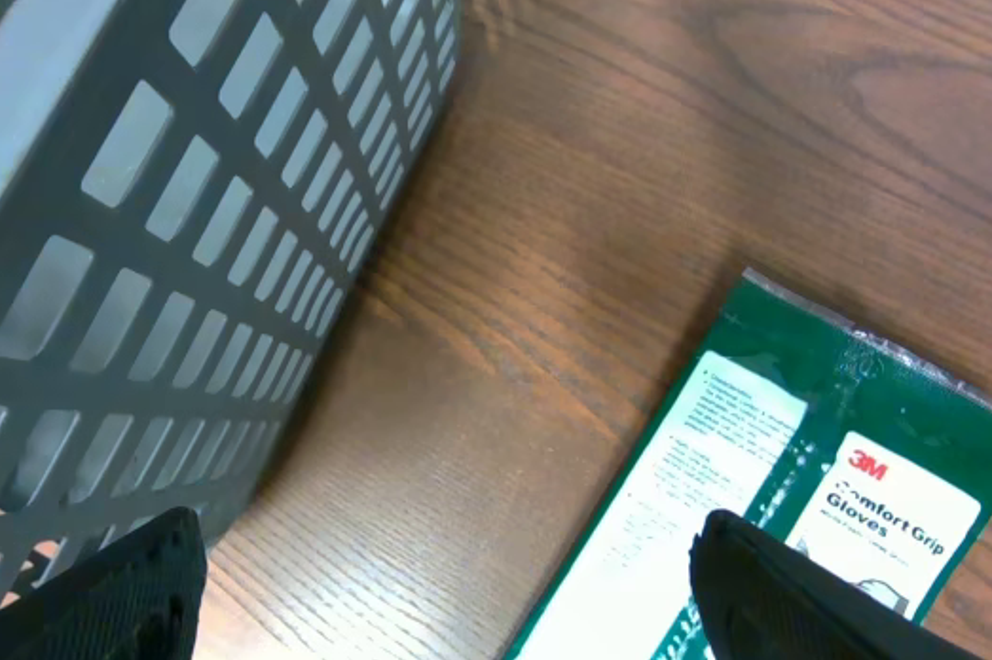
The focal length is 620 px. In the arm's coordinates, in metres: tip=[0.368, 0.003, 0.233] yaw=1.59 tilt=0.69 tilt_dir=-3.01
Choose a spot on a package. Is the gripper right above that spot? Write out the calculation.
Package: at (814, 433)
Spot straight below the gripper: (484, 493)
Offset right in the picture ≈ 0.153 m
Offset up in the picture ≈ 0.029 m
Picture right, in the arm's axes = (cos(yaw), sin(yaw)) = (cos(1.59), sin(1.59)) = (-0.019, 1.000)
Picture up, in the arm's axes = (-sin(yaw), cos(yaw)) = (-1.000, -0.019)
Move = offset right * picture right + offset up * picture up = 0.153 * (-0.019, 1.000) + 0.029 * (-1.000, -0.019) = (-0.032, 0.152) m
Target = tip + move = (0.368, 0.003) + (-0.032, 0.152) = (0.336, 0.155) m
Length of the move = sqrt((-0.032)^2 + 0.152^2) = 0.155 m
Lined up (within 0.02 m)? 0.155 >= 0.02, so no
